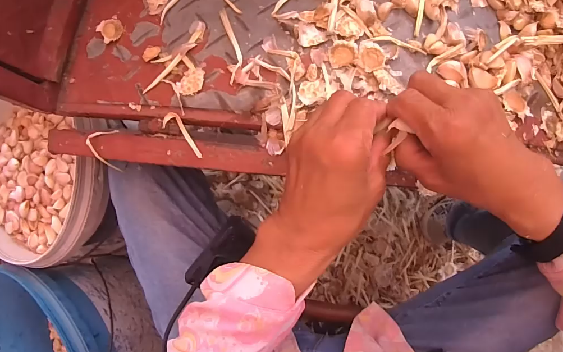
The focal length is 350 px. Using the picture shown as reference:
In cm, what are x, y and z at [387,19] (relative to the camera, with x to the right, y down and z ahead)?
(10.6, -15.9, 31.1)

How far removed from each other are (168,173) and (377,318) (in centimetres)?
30.3

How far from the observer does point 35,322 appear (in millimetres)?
514

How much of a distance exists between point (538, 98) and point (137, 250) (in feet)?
1.602

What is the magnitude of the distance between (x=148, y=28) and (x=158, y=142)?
0.124m

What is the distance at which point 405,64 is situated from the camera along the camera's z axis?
0.302m

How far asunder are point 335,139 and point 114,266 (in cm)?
59.5

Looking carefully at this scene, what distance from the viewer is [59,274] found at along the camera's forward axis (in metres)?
0.463

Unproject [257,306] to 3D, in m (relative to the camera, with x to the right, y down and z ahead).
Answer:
(-0.017, 0.089, 0.222)

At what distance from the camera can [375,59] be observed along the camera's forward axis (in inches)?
11.48

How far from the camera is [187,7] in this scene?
1.040 feet

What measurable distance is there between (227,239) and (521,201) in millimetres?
218

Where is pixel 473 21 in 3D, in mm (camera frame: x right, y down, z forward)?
(204, -166, 301)

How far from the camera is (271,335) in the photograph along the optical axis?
0.234 metres

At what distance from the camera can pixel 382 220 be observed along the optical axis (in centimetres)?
61.4

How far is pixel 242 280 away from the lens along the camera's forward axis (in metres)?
0.230

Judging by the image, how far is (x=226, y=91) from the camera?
0.996 feet
